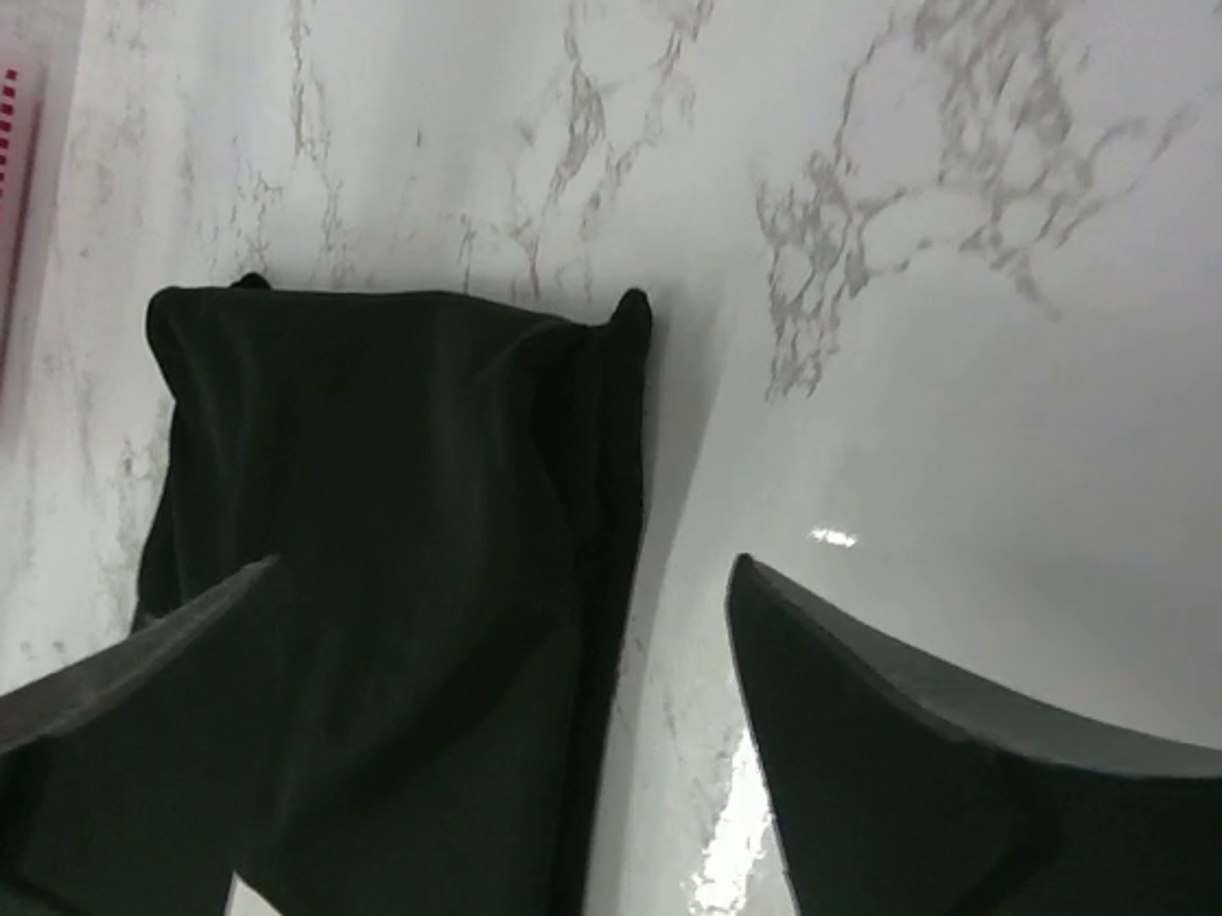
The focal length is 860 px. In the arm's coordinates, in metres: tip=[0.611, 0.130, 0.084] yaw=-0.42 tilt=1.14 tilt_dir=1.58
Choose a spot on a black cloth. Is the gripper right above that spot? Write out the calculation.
Black cloth: at (431, 453)
Spot straight below the gripper: (702, 576)
Gap right in the image ≈ -0.080 m
Gap up in the image ≈ 0.034 m
Image right, in the arm's axes = (cos(yaw), sin(yaw)) = (cos(-0.42), sin(-0.42)) = (0.913, -0.408)
Image up, in the arm's axes = (-sin(yaw), cos(yaw)) = (0.408, 0.913)
Move = gap right · image right + gap up · image up = -0.080 · (0.913, -0.408) + 0.034 · (0.408, 0.913) = (-0.059, 0.064) m
Goal = tip + move = (0.611, 0.130) + (-0.059, 0.064) = (0.552, 0.194) m
Length of the move = √((-0.059)² + 0.064²) = 0.087 m
Lined up (within 0.02 m)? 0.087 ≥ 0.02, so no
